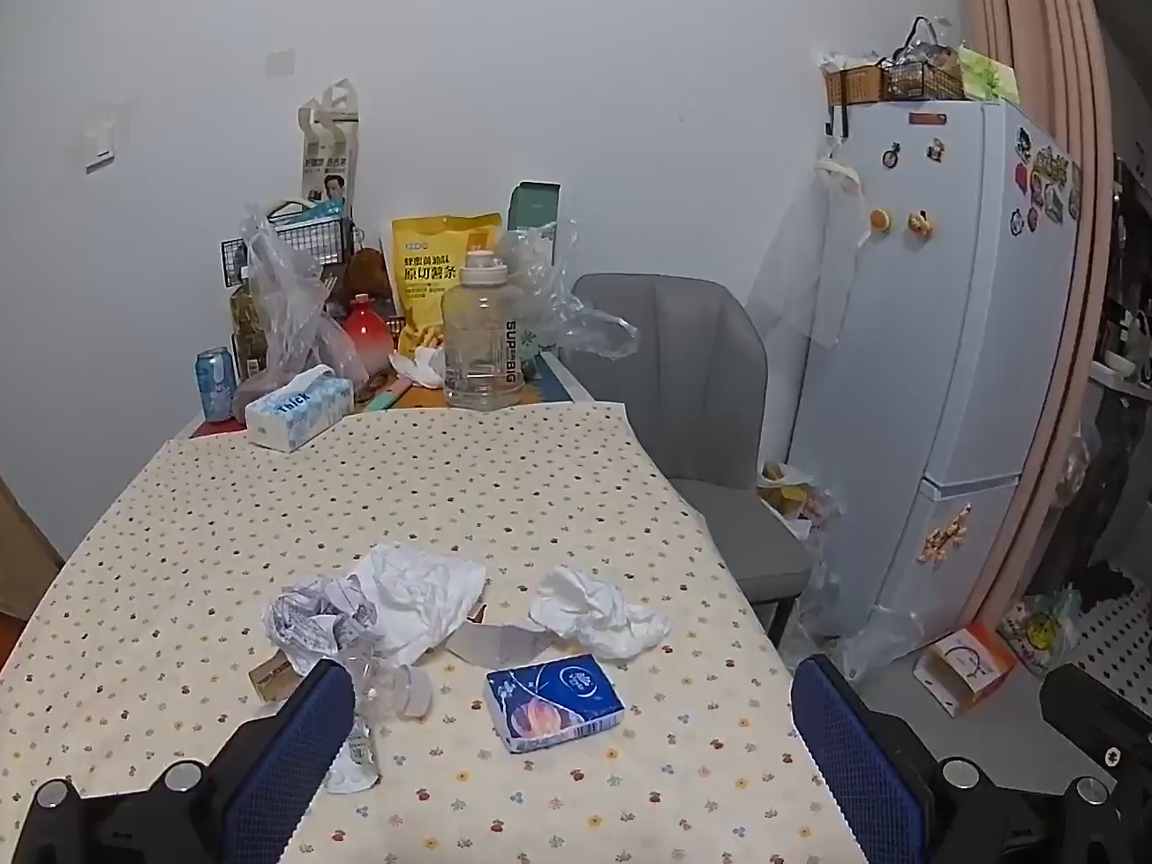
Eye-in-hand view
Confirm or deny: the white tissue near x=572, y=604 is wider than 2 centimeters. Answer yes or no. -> Yes
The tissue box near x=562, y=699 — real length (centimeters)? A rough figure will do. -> Looks like 8 centimeters.
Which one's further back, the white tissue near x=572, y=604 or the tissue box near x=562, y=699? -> The white tissue is the more distant one.
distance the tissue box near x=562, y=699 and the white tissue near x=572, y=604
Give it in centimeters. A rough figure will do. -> Straight line: 8 centimeters.
